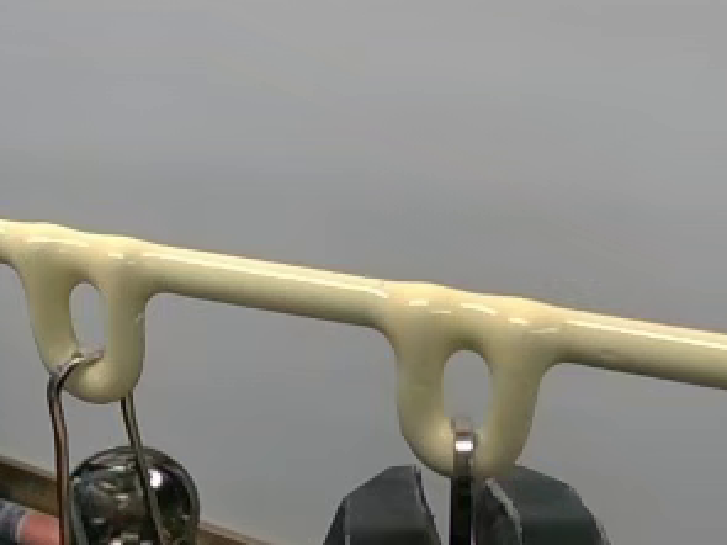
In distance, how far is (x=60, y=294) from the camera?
0.111 m

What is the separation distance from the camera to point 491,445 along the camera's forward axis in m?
0.096

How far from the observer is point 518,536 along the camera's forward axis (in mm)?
79

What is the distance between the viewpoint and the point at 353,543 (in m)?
0.079

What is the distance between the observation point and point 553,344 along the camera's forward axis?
3.68 inches

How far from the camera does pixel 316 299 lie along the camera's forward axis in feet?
0.338

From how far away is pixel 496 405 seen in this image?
0.096 m
